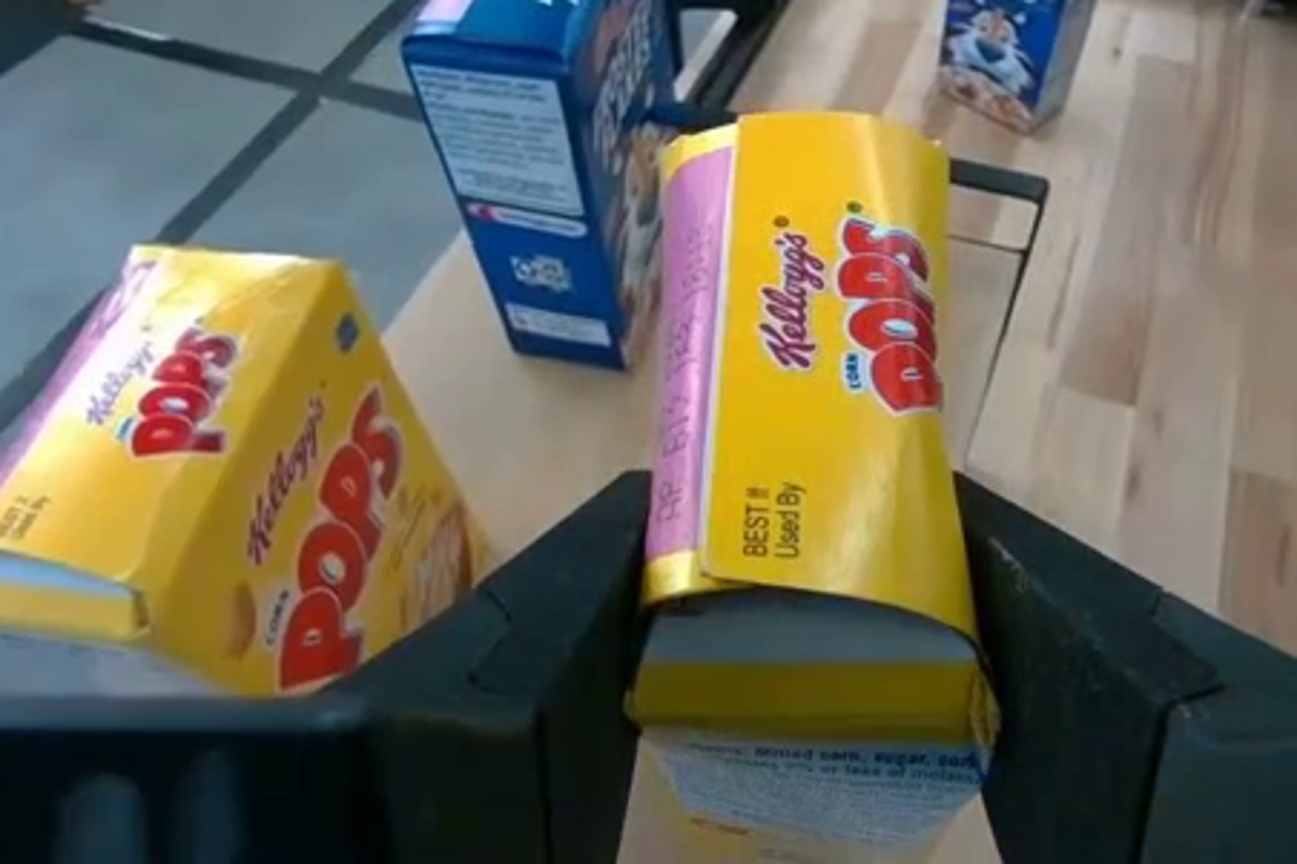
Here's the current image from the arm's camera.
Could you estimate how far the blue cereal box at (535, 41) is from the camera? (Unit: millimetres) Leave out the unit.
211

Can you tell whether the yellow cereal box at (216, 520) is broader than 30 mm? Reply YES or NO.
YES

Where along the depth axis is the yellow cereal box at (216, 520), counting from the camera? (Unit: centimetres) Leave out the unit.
14.8

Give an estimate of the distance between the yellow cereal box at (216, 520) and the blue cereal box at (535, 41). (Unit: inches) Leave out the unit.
4.8

